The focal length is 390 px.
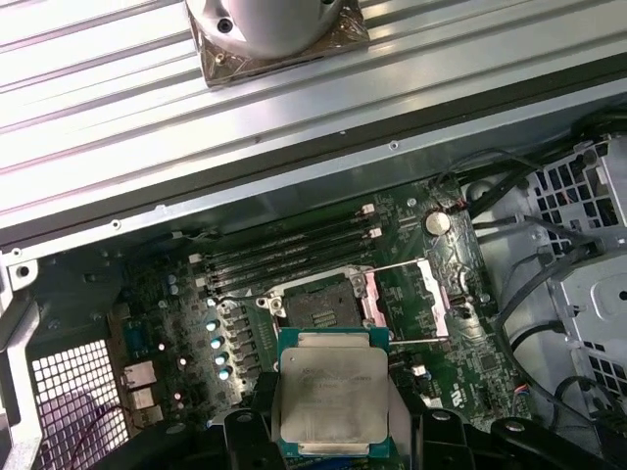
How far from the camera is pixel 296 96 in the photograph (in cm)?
36.6

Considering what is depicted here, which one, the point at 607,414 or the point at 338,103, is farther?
the point at 338,103

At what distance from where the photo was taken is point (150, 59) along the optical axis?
0.374 metres

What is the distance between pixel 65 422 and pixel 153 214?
0.147 meters

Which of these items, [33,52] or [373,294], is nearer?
[373,294]

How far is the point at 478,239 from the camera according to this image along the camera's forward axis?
34.2cm

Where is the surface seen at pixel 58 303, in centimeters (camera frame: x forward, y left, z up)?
(21.8, 14.3, -3.6)

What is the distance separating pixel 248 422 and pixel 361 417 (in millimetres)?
62

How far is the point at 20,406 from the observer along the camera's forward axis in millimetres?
194

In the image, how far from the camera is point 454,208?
0.327m

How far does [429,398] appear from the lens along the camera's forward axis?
0.319 meters

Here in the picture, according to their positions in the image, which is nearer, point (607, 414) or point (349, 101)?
point (607, 414)

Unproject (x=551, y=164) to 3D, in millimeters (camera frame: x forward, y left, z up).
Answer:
(304, -190, 59)

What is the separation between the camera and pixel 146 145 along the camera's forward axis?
1.198ft

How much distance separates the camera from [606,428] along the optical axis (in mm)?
259

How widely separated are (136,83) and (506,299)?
0.396 m

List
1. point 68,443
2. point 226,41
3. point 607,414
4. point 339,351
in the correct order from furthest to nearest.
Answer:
point 226,41, point 607,414, point 68,443, point 339,351

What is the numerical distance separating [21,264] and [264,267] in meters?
0.175

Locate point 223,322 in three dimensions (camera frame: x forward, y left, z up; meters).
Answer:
(0.326, 0.073, -0.070)

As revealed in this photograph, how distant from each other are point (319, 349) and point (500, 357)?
23.3 cm

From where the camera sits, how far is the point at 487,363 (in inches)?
12.61

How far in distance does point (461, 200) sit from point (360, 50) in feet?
0.563

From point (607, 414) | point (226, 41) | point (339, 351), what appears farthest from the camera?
point (226, 41)
